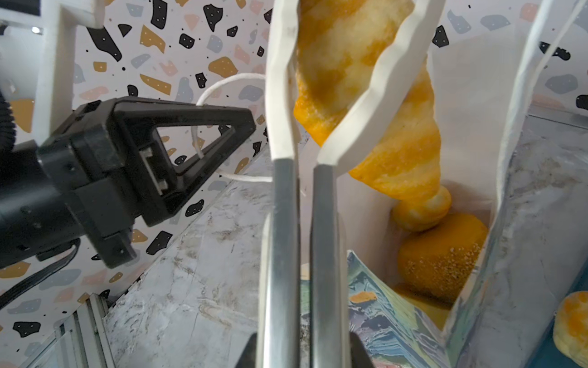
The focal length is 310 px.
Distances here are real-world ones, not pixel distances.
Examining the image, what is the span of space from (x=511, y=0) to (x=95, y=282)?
0.859 meters

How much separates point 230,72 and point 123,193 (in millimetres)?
543

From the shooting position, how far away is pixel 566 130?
429 millimetres

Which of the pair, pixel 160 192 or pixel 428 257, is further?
pixel 428 257

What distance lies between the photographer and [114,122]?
15.8 cm

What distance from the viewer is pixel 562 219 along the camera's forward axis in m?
0.366

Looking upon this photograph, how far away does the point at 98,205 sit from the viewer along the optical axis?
14.6 centimetres

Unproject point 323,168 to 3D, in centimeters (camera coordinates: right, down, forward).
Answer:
(0.9, -0.4, 8.8)

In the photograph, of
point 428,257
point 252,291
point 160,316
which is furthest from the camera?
point 160,316

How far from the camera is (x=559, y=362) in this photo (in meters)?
0.294

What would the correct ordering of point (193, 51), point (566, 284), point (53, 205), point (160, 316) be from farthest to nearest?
point (193, 51) → point (160, 316) → point (566, 284) → point (53, 205)

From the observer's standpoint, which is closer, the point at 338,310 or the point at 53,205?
the point at 338,310

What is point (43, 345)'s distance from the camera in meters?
0.611

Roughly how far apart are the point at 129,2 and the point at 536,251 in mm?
678

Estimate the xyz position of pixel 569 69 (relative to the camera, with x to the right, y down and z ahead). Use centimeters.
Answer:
(39.8, -15.5, 42.2)

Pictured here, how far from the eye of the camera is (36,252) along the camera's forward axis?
17.0 cm

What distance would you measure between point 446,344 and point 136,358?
0.525 metres

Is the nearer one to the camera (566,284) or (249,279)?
(566,284)

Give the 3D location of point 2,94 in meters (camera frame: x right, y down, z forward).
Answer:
(-0.143, -0.041, 0.153)

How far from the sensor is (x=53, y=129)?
0.504ft

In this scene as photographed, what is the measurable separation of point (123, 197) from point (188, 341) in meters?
0.407

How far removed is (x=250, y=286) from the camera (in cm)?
49.6

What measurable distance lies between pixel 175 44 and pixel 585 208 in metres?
0.668
